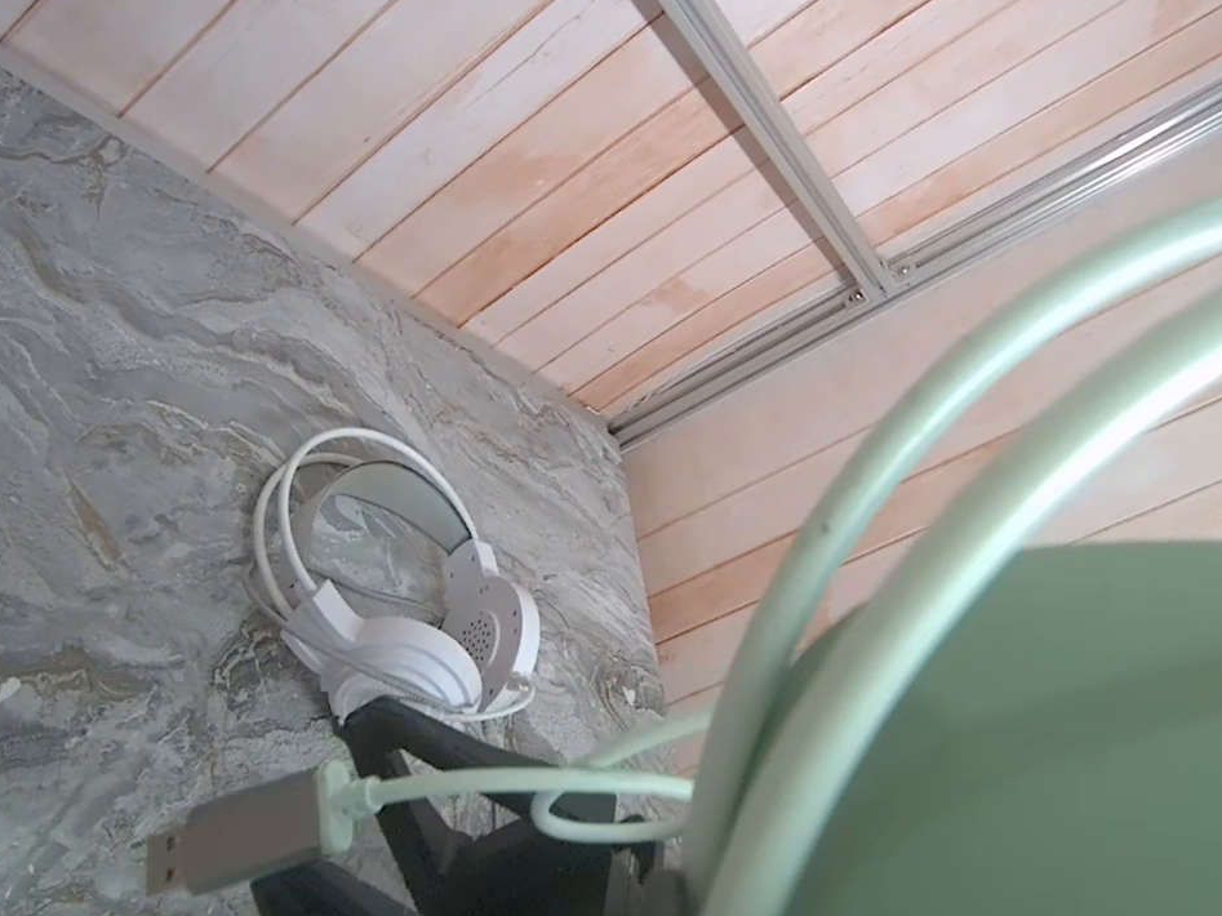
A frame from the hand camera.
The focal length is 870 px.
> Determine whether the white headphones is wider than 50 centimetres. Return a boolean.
False
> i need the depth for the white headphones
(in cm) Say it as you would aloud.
Fifty-five centimetres
